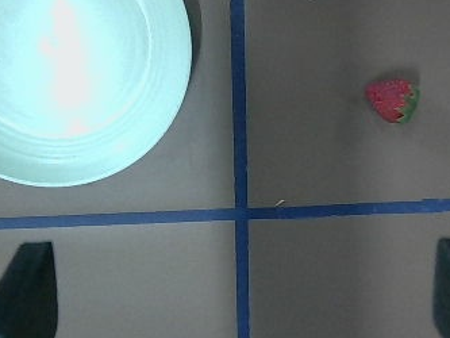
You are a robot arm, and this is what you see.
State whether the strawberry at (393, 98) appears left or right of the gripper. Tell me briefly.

Easy: right.

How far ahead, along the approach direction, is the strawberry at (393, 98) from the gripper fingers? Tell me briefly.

About 278 millimeters, forward only.

